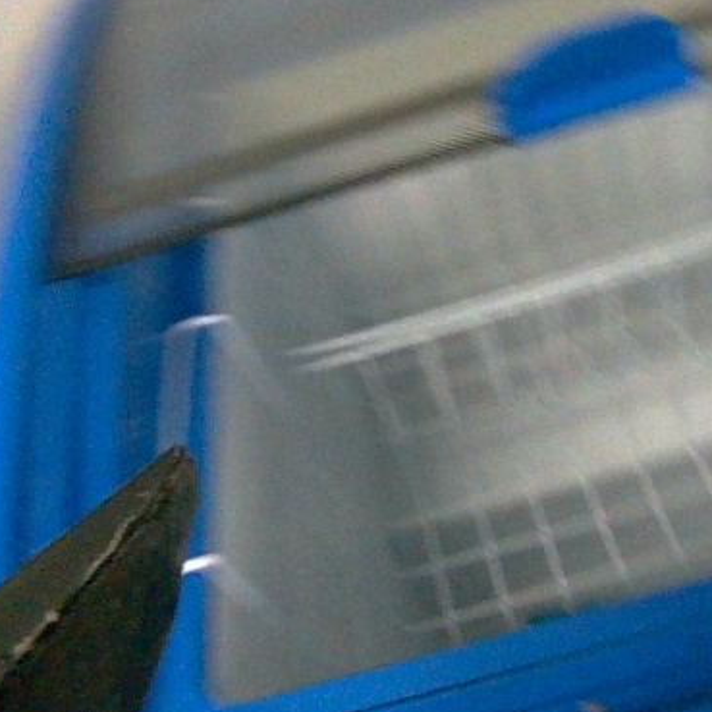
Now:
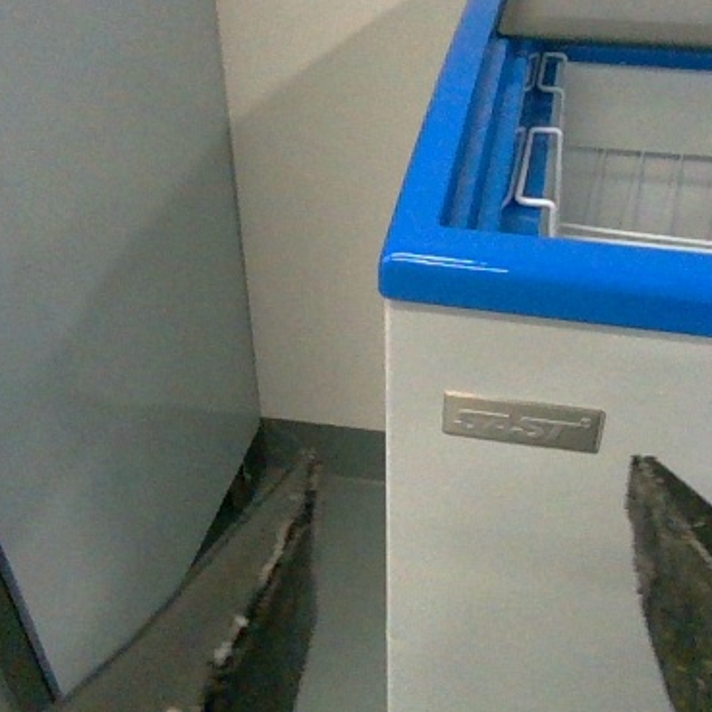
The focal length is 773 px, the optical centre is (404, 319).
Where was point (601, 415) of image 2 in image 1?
out of view
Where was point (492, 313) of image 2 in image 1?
out of view
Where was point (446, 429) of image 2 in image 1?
out of view
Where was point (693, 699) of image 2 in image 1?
on the gripper
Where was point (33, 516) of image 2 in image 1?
out of view
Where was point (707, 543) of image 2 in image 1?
on the gripper
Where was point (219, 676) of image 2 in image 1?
on the gripper
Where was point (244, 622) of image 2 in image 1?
on the gripper
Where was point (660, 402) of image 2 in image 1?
out of view
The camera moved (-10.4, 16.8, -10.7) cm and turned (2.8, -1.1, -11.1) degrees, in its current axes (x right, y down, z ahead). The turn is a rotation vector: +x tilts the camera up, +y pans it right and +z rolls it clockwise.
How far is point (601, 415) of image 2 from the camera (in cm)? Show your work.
Same point in image 1: out of view, so can't triangulate
Estimated depth: about 33.8 cm
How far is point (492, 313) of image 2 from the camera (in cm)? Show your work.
Same point in image 1: out of view, so can't triangulate
Estimated depth: about 32.1 cm
